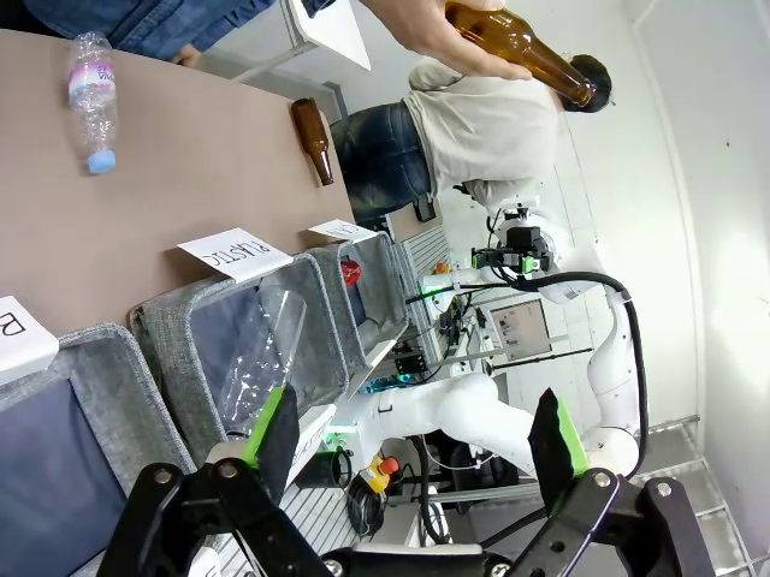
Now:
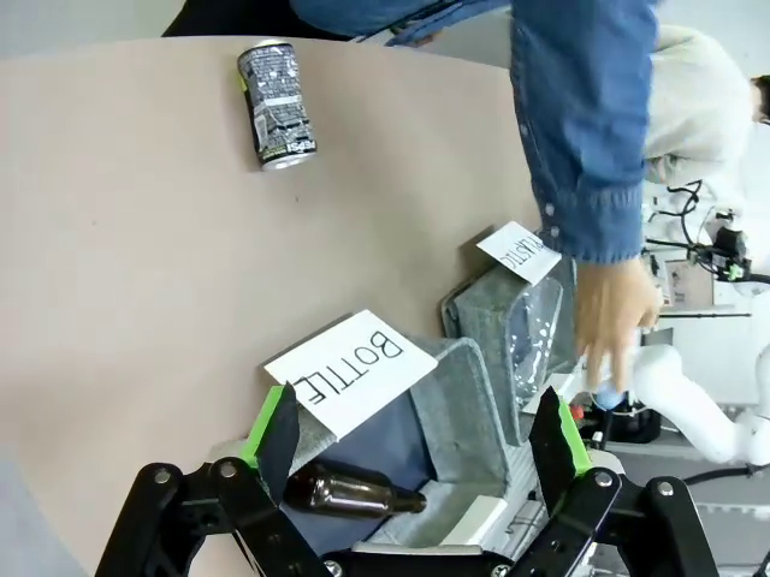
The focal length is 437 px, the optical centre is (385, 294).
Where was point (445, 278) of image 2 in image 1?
[140, 283]
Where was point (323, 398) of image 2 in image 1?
out of view
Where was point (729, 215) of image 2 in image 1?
[520, 212]
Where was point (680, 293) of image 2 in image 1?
[512, 341]
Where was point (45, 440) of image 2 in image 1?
out of view
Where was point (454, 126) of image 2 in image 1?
[170, 128]
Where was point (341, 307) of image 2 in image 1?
out of view
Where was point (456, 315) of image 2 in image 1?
[144, 322]
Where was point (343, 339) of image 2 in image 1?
out of view
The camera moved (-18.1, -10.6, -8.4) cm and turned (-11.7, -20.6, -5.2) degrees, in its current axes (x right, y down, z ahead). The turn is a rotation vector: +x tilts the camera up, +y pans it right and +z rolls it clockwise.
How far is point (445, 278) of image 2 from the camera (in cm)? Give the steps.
Match in image 1: (140, 283)
Lens distortion: too large to triangulate
Estimated depth ≈ 58.5 cm
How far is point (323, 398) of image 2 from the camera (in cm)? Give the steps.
Match in image 1: out of view, so can't triangulate
Estimated depth ≈ 34.8 cm
